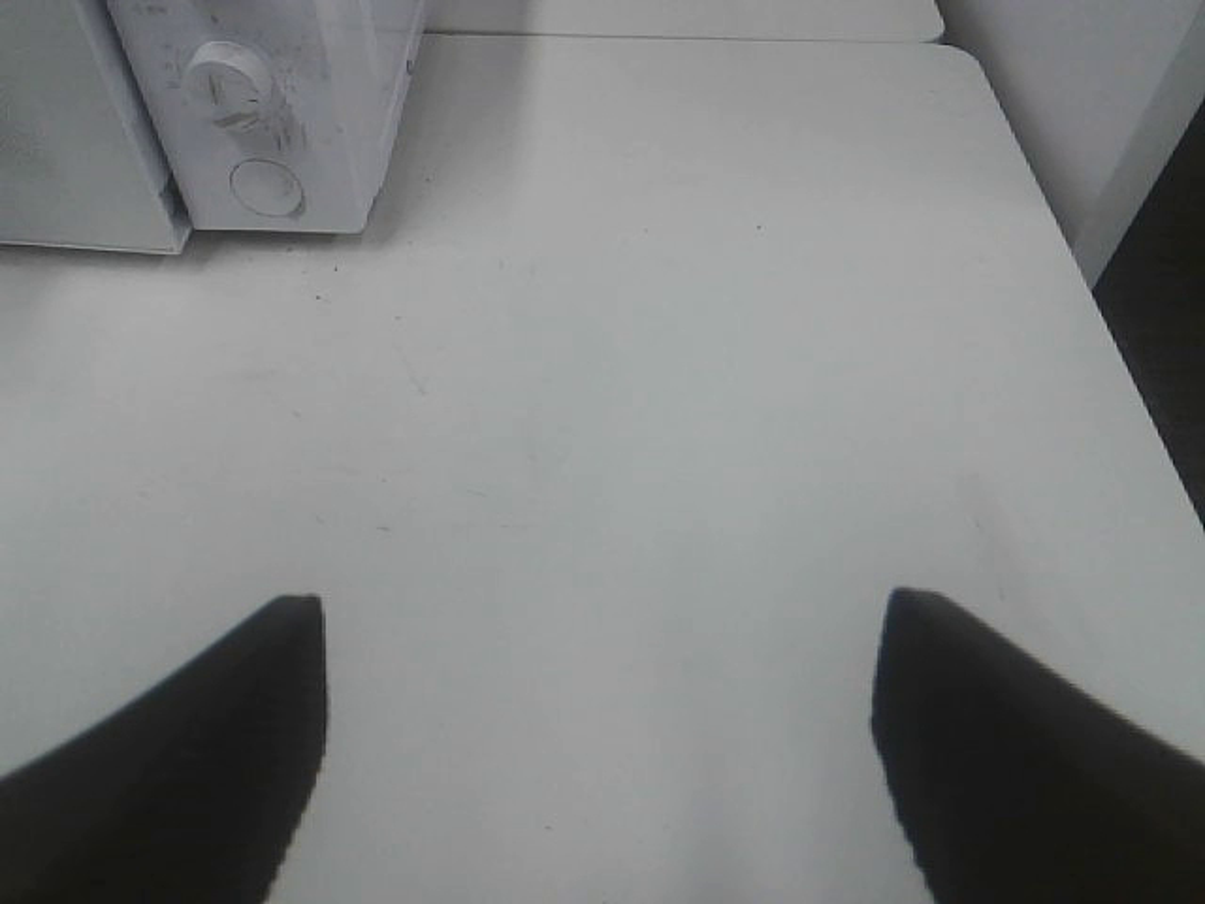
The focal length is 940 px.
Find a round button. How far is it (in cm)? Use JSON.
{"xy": [266, 187], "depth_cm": 49.2}
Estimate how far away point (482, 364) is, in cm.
47.4
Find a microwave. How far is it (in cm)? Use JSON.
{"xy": [160, 121], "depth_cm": 46.3}
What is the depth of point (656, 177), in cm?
58.1
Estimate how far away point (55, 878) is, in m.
0.062
